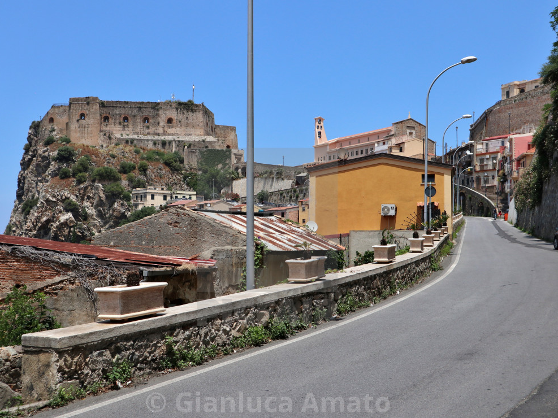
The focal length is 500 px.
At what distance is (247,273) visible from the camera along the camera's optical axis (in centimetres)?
827

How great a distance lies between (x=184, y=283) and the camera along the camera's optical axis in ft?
36.6

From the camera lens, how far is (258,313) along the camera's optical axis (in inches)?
289

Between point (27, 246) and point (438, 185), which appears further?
point (438, 185)

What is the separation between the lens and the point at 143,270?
965 centimetres

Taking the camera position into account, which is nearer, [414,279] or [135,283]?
[135,283]

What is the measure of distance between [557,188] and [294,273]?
112 ft

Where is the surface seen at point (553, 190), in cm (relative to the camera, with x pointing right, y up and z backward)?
(2038, 140, -3746)

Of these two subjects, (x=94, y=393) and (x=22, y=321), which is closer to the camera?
(x=94, y=393)

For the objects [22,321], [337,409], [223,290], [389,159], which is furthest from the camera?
[389,159]

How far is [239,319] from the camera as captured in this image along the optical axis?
22.9 ft

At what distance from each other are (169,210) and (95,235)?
129 inches

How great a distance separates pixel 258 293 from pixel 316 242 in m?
12.0

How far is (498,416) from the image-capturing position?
4474 mm

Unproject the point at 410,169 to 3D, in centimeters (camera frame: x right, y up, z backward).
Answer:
(798, 241, -3040)

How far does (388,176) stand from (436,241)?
7810mm

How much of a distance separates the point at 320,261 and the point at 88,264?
462 centimetres

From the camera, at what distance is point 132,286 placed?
5.46m

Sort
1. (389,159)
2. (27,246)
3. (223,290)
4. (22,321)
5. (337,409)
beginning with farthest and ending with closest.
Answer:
(389,159) > (223,290) > (27,246) > (22,321) > (337,409)

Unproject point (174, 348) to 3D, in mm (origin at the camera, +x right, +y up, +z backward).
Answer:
(-1226, -1642, -5849)

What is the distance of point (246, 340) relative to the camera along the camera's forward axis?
6.98 metres

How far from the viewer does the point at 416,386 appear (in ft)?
17.3

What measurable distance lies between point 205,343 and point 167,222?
986cm
